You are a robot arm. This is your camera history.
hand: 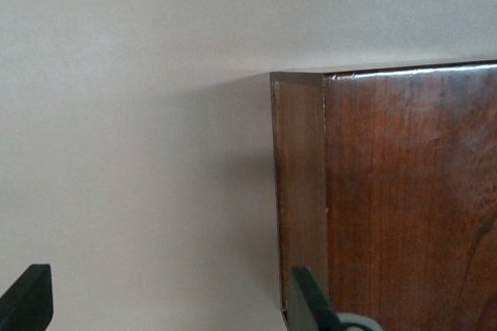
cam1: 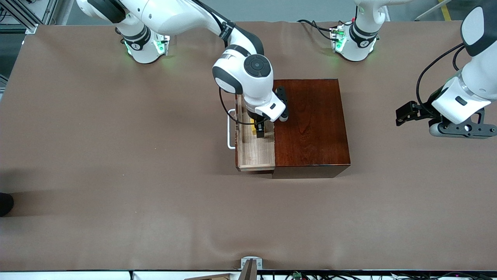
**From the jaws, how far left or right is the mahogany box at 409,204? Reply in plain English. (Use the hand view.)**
Probably 0.192 m to the right.

